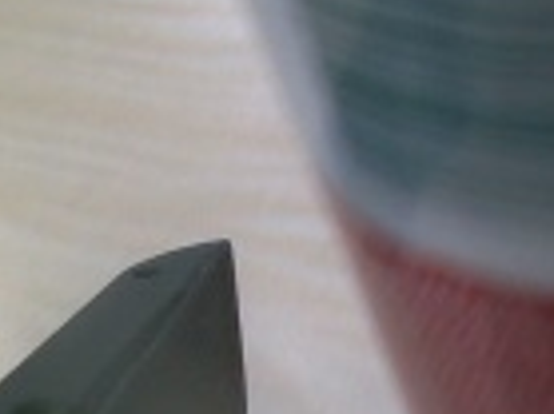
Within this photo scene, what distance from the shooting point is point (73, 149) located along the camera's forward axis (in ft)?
0.731

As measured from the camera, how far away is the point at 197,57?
235 mm

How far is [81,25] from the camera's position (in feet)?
0.830

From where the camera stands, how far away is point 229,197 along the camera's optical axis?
0.665ft

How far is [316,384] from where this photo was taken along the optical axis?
0.552 ft

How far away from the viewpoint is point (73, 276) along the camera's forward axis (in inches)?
7.84

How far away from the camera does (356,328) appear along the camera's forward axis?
0.173 meters

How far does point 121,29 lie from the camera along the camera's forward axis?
24.8 cm

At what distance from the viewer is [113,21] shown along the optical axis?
0.826ft

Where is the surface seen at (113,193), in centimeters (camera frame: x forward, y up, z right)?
(21.1, 0.3, -3.5)

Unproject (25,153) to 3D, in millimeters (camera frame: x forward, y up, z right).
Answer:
(226, 13, -57)
